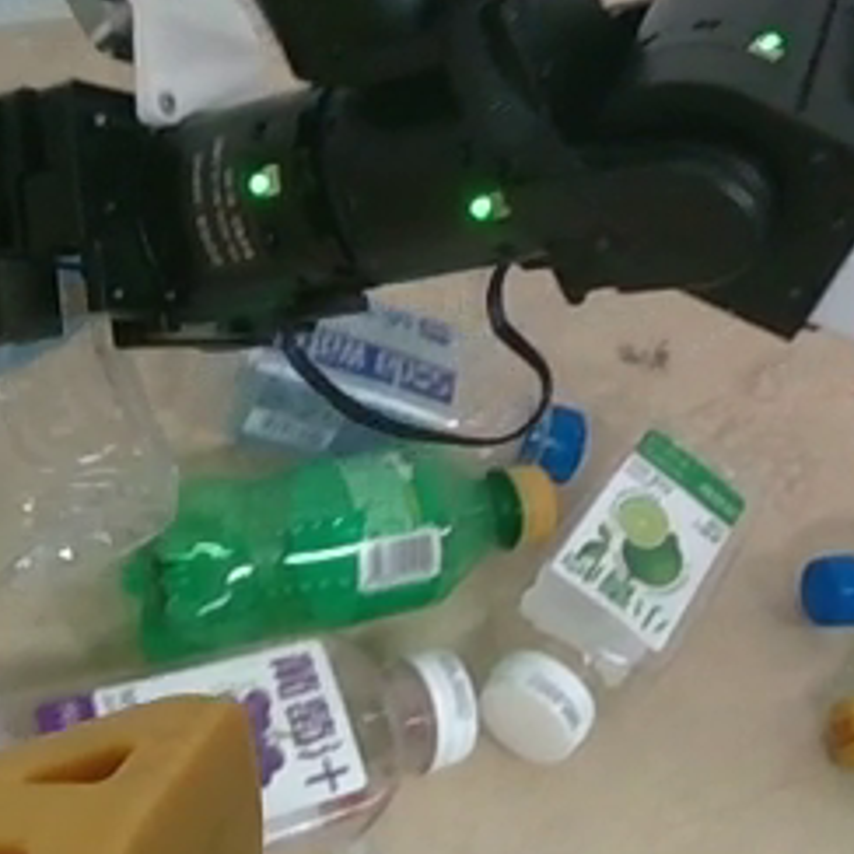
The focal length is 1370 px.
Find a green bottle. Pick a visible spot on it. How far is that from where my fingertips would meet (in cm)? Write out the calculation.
Where the fingertips would meet: at (596, 744), depth ≈ 9.4 cm
Green bottle: at (320, 544), depth ≈ 46.3 cm
Forward = object depth - fingertip depth = 46.3 - 9.4 = 36.9 cm
Right of the fingertips ≈ -9.1 cm
Down from the fingertips ≈ 6.7 cm
Distance = √(forward² + right² + down²) = √(36.9² + (-9.1)² + 6.7²) = 38.6 cm
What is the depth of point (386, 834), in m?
0.465
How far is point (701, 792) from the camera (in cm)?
52.6
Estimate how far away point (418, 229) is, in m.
0.336
